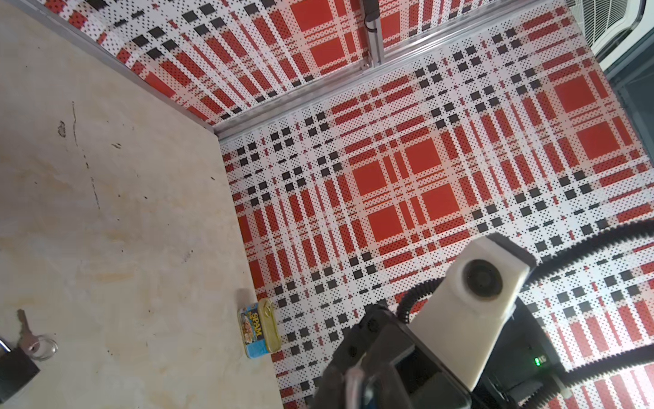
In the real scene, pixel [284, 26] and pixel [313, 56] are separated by 4.4 inches, point to point.
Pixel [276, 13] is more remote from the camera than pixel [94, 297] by 8.6 inches.
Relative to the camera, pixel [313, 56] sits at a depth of 28.6 inches.
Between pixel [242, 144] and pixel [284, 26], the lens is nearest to pixel [284, 26].
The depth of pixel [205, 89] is 28.7 inches.
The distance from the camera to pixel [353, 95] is 31.7 inches.
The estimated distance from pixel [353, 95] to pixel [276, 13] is 10.7 inches.
